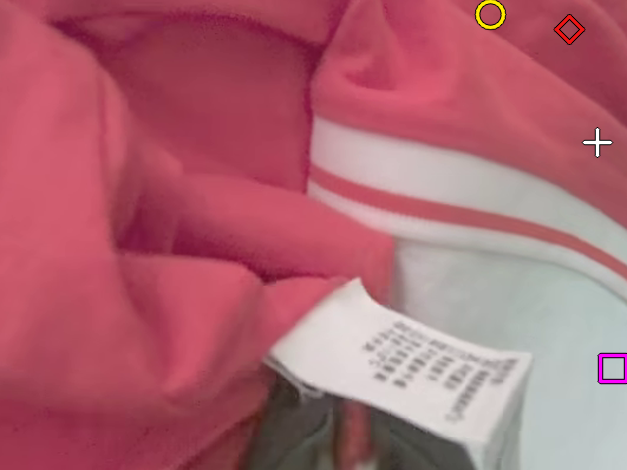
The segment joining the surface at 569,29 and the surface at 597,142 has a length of 1 inch.
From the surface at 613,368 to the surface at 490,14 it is 4 inches.
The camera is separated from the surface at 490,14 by 6 inches.
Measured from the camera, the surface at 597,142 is 6 inches away.
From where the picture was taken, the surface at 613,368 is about 6 inches away.
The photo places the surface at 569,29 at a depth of 6 inches.
